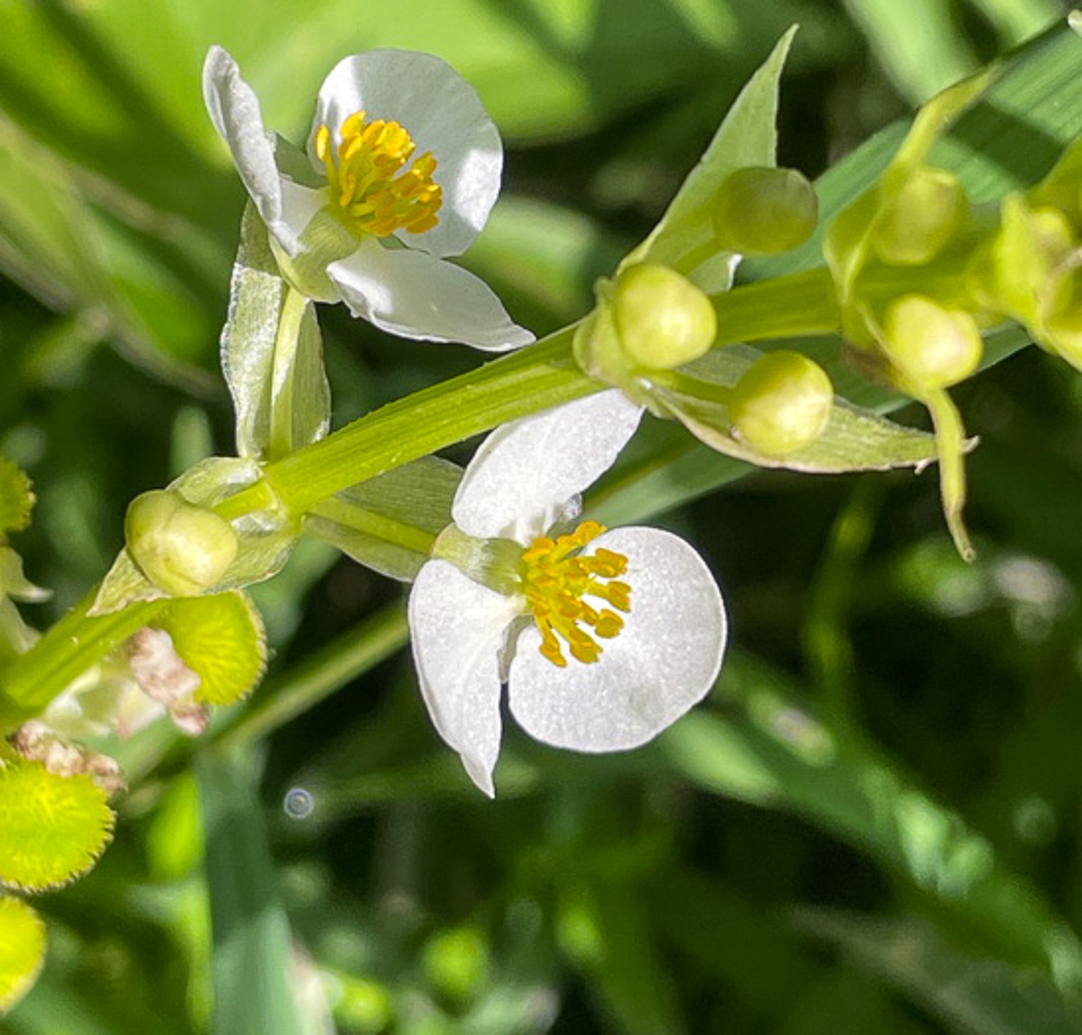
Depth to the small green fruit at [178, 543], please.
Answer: about 12.1 centimetres
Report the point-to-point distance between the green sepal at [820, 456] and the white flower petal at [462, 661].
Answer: about 2.8 centimetres
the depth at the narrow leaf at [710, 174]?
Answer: about 12.3 centimetres
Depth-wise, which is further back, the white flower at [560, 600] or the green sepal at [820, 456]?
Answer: the white flower
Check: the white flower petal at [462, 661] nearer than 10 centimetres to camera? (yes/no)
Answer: no
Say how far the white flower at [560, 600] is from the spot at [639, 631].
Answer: about 0.7 centimetres
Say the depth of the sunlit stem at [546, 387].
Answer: about 12.2 centimetres
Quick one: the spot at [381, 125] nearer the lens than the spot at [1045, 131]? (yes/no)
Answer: yes
